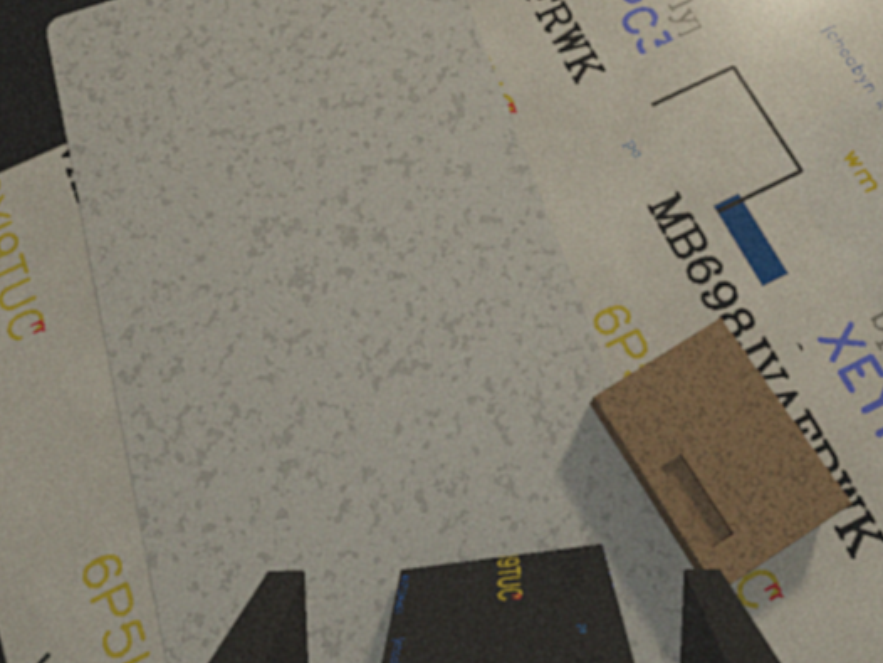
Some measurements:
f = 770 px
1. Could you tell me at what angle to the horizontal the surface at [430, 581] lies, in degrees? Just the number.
64
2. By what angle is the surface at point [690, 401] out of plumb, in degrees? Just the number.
90
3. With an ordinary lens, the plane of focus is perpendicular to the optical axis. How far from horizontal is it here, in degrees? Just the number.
13
